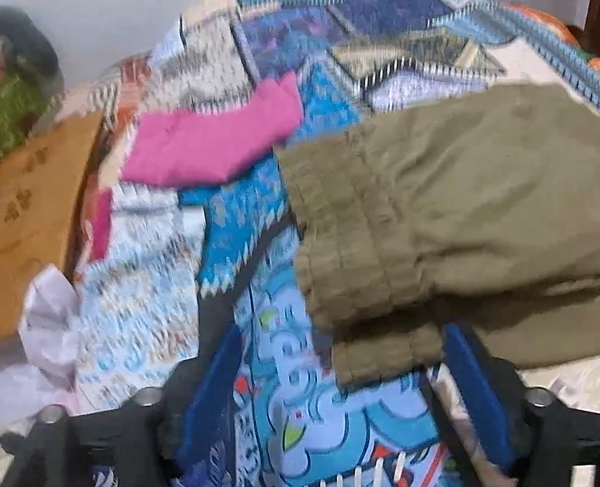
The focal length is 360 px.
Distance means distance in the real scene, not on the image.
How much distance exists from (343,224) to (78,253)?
44.8 centimetres

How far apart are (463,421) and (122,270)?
30.8cm

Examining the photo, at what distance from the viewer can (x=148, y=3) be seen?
117.2cm

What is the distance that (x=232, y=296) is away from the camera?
300mm

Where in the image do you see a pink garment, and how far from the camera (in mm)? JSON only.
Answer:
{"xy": [213, 137], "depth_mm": 451}

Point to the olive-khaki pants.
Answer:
(506,202)

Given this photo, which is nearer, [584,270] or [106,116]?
[584,270]

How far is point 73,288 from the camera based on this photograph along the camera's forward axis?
401mm

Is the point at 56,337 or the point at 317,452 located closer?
the point at 317,452

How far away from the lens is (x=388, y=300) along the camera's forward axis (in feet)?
0.499

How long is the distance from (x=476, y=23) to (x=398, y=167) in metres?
0.508

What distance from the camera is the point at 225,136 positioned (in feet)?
1.473

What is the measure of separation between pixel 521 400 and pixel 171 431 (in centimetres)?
8.0

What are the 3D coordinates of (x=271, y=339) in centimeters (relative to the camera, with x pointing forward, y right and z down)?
(20.4, -1.7, 5.6)

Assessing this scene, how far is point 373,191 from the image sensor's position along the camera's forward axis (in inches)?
7.95

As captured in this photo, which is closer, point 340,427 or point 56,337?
point 340,427

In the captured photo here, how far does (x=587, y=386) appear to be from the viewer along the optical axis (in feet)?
0.364

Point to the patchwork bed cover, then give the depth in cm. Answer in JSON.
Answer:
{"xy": [319, 418], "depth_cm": 15.6}

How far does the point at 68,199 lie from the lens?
0.491 m

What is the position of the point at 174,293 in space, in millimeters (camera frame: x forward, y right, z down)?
(315, -116, 46)
